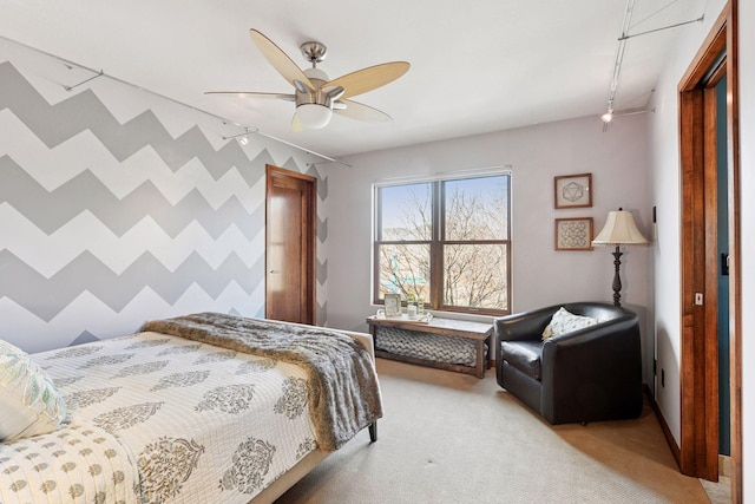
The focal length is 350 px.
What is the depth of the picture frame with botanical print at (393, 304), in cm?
409.0
